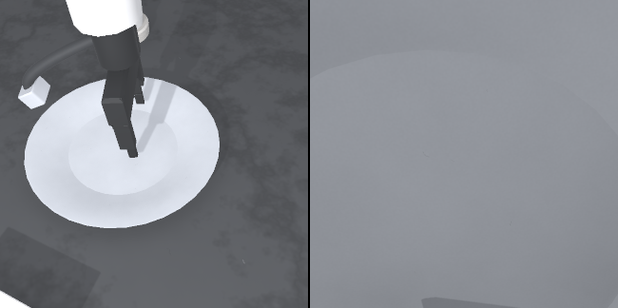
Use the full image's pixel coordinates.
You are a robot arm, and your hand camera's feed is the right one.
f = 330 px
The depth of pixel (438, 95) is 3.5 in.
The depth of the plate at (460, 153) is 3.8 in.
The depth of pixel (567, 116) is 3.7 in.
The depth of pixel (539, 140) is 3.8 in.
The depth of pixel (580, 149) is 3.9 in.
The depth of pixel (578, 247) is 4.7 in.
